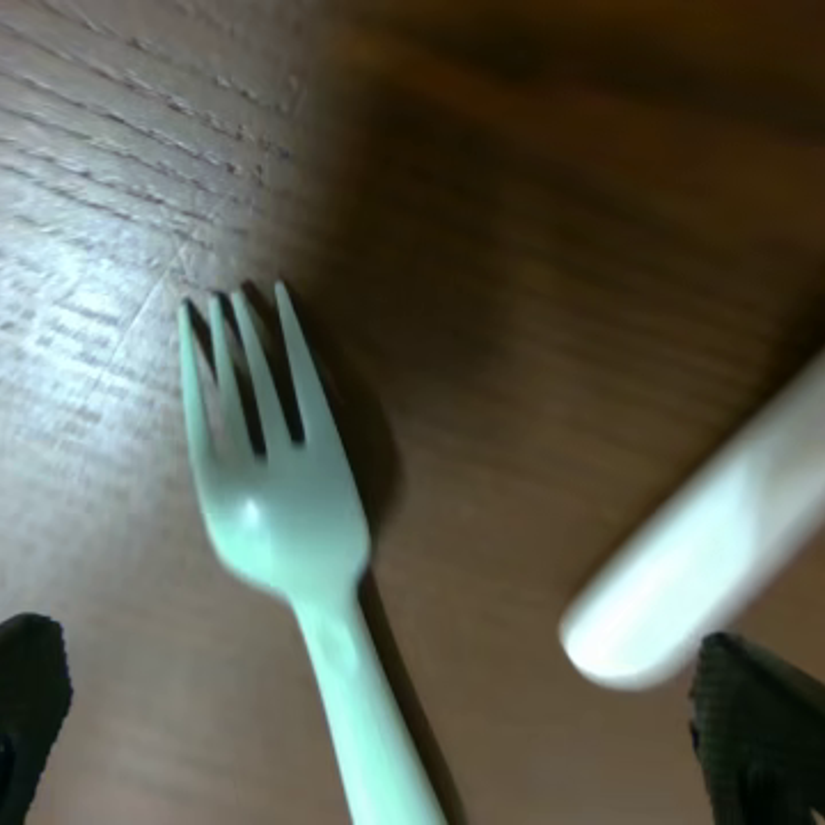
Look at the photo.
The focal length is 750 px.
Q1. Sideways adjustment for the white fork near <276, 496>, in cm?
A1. left by 1.5

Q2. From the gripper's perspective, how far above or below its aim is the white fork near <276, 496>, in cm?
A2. up by 1.2

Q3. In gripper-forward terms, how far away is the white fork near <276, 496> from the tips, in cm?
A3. 2.6

